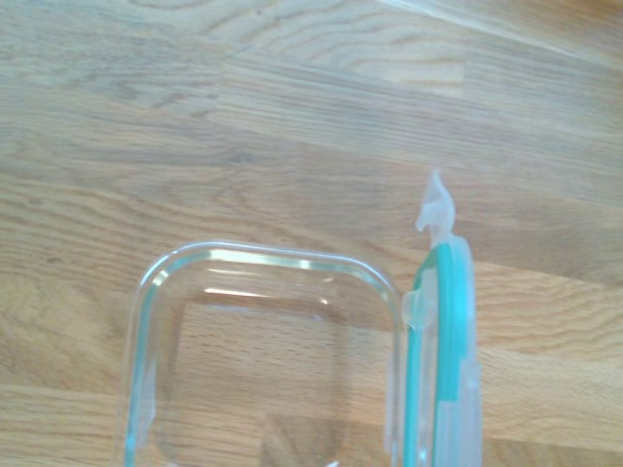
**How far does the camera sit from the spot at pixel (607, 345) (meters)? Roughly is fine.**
about 0.37 m

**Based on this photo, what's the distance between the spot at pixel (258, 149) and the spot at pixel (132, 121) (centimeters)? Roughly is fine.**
about 7 cm

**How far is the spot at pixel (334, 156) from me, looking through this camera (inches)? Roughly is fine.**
about 14 in

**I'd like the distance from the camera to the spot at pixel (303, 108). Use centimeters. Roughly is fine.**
about 34 cm

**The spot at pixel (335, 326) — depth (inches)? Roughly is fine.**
about 13 in

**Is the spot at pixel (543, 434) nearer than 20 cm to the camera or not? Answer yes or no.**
no

